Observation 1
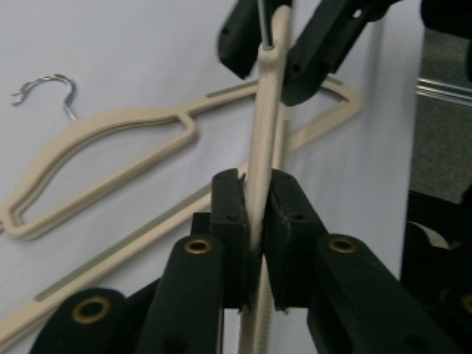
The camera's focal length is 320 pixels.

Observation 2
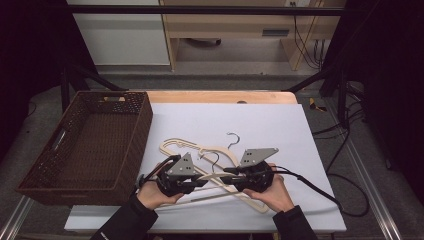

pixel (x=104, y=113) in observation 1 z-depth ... 26.9 cm
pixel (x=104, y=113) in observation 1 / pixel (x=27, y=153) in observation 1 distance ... 7.0 cm
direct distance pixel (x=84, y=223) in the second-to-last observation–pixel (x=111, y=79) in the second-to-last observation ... 14.5 cm
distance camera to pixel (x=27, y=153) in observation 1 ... 25.2 cm
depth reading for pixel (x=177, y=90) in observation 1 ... 28.8 cm
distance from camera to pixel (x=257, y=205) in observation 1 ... 8.9 cm
